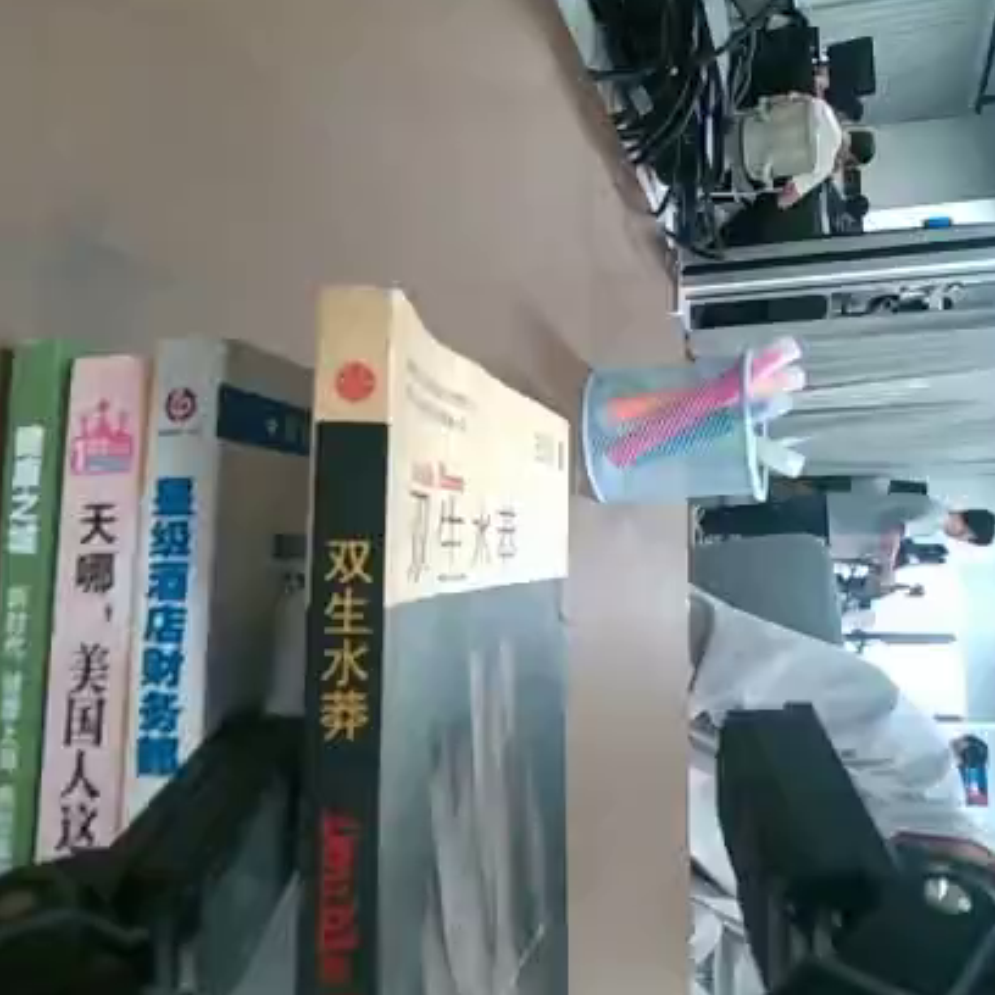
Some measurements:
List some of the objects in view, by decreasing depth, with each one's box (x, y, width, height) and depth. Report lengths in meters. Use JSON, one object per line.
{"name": "blue and white book", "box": [124, 339, 188, 480], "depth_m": 0.162}
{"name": "pink book", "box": [37, 356, 112, 505], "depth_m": 0.160}

